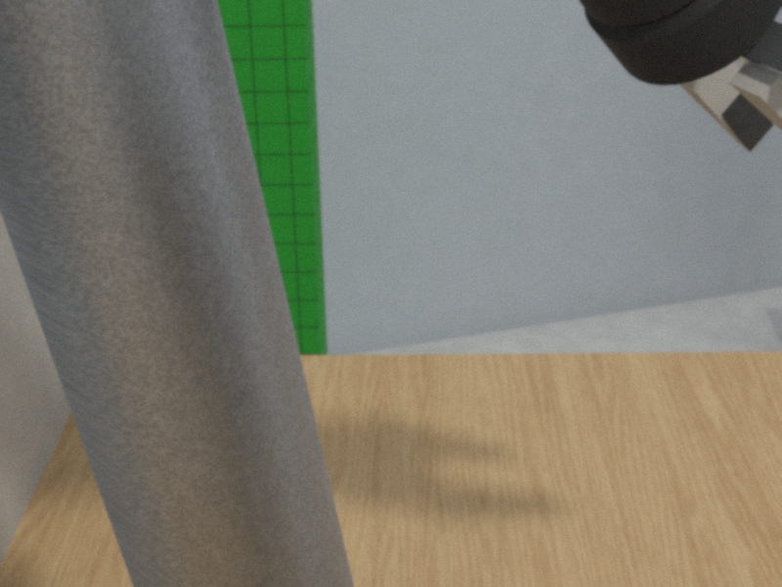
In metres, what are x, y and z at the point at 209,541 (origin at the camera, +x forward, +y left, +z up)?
(0.439, 0.062, -0.084)

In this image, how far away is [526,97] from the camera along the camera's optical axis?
2.911 metres

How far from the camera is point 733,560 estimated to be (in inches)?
36.16

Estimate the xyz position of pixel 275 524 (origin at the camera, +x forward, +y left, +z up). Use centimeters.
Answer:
(44.5, 4.0, -8.0)

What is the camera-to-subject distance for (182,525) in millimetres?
434

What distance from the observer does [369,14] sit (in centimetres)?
272.5

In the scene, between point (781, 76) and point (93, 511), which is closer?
point (781, 76)

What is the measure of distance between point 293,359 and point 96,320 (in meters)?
0.076

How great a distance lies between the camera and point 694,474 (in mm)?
1017

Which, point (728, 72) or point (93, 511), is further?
point (93, 511)

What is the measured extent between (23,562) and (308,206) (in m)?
1.077

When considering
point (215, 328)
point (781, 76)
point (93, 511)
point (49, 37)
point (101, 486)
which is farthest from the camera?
point (93, 511)

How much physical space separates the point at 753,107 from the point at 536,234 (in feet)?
8.028

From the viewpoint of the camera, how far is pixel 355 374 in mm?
1172

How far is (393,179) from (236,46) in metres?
1.084

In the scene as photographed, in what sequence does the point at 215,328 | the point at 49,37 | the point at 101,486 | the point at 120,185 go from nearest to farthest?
the point at 49,37
the point at 120,185
the point at 215,328
the point at 101,486

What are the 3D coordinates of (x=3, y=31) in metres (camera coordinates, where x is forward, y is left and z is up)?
(0.346, 0.104, 0.070)

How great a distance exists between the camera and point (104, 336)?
396mm

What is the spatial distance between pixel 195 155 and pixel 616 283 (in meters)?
2.880

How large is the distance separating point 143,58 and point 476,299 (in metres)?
2.752

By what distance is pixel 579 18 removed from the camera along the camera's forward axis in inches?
112.91

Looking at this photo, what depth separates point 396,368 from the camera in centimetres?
118.1

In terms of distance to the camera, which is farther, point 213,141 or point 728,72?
point 728,72
